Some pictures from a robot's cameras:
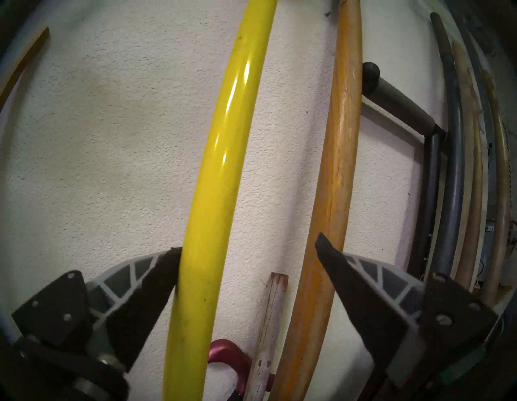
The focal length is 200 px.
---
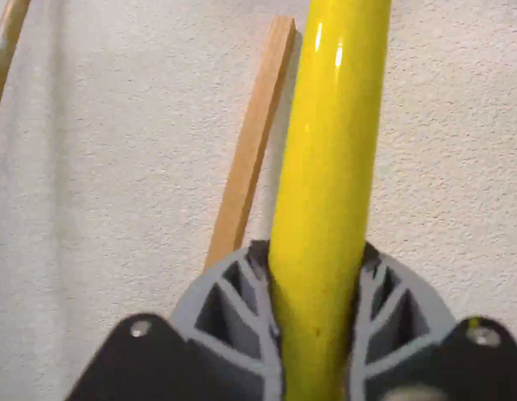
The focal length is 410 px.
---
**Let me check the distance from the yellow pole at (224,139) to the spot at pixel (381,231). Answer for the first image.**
About 295 mm.

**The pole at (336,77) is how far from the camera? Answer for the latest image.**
About 108 mm.

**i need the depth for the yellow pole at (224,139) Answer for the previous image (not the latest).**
About 98 mm.

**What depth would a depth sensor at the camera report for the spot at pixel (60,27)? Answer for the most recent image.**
About 463 mm.

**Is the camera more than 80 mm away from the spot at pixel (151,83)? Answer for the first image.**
Yes.

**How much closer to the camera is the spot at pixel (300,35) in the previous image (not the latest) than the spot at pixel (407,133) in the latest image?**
78 mm.

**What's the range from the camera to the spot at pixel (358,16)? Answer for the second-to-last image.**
About 220 mm.

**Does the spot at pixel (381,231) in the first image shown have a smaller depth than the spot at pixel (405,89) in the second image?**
Yes.

